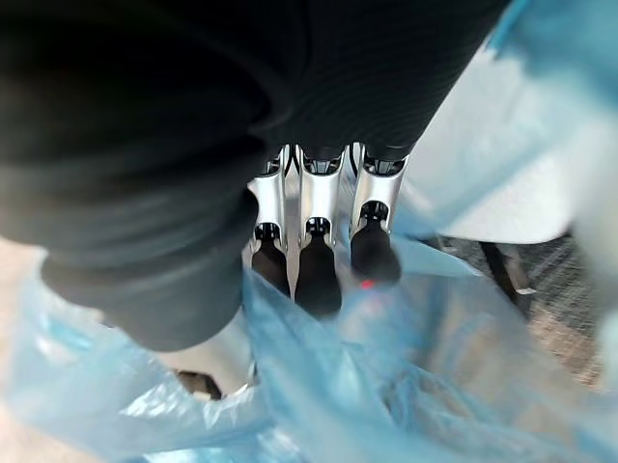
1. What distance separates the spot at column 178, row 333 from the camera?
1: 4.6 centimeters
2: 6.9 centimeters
2
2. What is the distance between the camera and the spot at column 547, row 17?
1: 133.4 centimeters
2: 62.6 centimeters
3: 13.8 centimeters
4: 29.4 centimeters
3
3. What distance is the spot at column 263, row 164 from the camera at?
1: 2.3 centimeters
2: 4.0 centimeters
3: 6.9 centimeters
3
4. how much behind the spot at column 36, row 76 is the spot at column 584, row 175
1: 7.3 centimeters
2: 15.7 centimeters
2
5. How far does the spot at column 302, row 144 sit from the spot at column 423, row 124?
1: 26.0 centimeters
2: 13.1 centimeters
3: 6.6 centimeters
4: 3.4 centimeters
4
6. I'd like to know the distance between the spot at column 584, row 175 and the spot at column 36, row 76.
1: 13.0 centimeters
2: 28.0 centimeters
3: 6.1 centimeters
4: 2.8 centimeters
2
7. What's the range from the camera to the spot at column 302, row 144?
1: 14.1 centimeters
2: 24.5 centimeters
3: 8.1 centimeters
3
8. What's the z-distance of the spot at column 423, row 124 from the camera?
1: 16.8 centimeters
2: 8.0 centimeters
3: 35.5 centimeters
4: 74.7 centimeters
2
